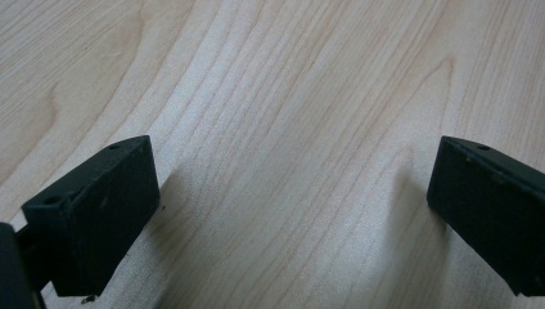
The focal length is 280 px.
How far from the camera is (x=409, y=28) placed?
0.404 feet

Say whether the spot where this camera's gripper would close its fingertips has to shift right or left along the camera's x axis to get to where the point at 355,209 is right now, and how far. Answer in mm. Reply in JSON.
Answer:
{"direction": "right", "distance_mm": 18}

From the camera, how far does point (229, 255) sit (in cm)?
8.9

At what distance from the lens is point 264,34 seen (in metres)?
0.122

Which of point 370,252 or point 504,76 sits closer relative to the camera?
point 370,252

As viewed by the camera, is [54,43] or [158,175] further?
[54,43]

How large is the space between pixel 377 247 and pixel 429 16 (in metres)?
0.107

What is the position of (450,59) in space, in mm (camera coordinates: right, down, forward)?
(75, -40, 117)

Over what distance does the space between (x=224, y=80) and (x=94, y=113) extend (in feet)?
0.170

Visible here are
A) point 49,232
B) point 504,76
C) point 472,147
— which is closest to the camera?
point 49,232

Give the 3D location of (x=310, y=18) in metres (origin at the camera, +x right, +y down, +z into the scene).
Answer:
(0.017, -0.061, 0.125)

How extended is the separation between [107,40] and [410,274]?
0.488 feet

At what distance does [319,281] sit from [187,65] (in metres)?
0.096

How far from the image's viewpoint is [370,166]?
0.100 metres

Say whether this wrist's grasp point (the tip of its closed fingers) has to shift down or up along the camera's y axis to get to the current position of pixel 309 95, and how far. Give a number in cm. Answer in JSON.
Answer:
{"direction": "up", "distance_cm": 2.5}

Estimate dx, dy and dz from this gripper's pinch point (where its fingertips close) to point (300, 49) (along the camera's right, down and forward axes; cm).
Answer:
(0.2, -4.7, 0.7)

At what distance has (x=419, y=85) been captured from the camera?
0.113 metres

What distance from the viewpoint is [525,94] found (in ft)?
0.365

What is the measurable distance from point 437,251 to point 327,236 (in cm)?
3.6

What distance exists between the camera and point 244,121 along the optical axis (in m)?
0.106

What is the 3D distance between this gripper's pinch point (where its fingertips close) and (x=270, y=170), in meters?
0.016

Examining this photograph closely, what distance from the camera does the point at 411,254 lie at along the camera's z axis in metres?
0.089

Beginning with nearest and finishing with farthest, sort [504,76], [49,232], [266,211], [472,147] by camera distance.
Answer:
[49,232] → [472,147] → [266,211] → [504,76]

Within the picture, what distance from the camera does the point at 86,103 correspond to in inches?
4.29

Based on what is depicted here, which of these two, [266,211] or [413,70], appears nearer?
[266,211]

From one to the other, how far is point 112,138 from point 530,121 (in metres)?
0.159

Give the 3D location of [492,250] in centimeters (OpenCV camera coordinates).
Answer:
(5.3, 2.3, 6.6)
